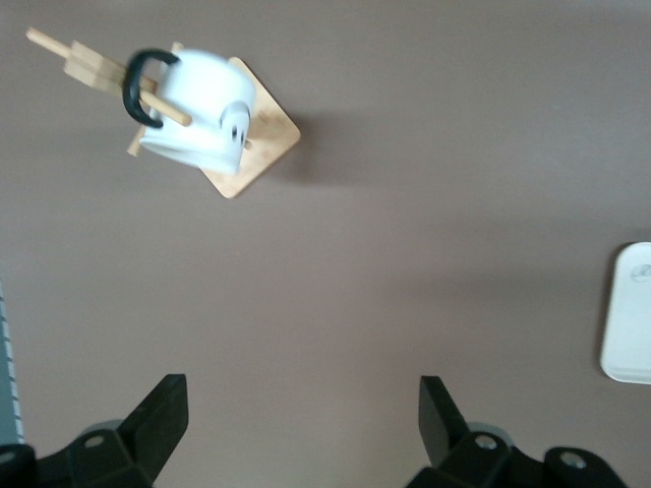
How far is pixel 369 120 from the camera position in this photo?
0.602m

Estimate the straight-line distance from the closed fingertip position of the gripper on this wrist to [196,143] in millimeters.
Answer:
260

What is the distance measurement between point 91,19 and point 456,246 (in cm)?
68.4

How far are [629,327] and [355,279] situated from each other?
0.429 meters

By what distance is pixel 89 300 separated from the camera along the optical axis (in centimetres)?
69.5

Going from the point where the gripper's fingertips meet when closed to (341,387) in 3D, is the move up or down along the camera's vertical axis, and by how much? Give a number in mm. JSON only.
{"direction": "down", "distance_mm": 176}

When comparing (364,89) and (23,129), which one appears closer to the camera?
(364,89)

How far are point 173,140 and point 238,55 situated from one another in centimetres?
33.6

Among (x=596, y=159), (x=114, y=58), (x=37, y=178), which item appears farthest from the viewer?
(x=37, y=178)

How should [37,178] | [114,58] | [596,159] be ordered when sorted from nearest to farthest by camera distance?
1. [596,159]
2. [114,58]
3. [37,178]

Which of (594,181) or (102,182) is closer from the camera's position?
(594,181)

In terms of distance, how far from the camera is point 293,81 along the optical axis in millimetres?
605

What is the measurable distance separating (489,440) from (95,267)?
0.736m

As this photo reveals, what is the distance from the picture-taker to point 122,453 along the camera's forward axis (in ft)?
0.325

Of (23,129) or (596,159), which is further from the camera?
(23,129)

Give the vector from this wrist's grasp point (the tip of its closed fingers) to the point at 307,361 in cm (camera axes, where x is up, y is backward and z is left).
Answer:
(-13.0, -50.5, 2.5)

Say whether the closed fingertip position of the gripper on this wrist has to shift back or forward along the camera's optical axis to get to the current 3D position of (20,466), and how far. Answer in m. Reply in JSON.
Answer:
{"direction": "back", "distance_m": 0.068}

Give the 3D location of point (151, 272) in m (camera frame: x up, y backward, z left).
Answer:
(-0.043, -0.675, 0.305)

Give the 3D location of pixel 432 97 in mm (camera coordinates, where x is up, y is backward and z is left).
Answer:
(226, -588, -156)

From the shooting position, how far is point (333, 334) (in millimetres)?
658

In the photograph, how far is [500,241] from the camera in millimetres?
608

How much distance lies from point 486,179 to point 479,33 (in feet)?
0.694

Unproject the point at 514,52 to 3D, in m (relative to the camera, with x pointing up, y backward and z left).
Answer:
(0.285, -0.567, -0.269)

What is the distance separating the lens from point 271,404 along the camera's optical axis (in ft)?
2.255

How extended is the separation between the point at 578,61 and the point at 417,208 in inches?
12.08

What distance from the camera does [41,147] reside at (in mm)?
664

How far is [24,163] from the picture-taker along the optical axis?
0.671 meters
